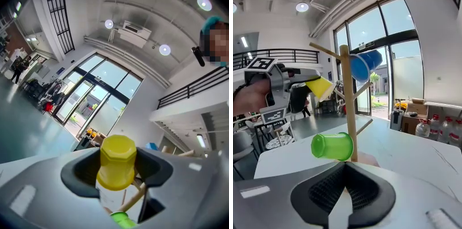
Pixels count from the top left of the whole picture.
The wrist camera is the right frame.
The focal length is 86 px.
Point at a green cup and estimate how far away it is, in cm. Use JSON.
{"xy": [331, 146], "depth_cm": 16.6}
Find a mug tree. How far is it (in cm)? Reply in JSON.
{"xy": [347, 102], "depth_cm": 19.5}
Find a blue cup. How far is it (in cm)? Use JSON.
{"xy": [364, 64], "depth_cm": 16.4}
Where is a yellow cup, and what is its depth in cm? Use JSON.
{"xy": [321, 87], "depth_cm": 22.6}
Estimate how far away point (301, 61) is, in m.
3.869
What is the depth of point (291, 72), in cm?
17.7
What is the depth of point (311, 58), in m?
4.164
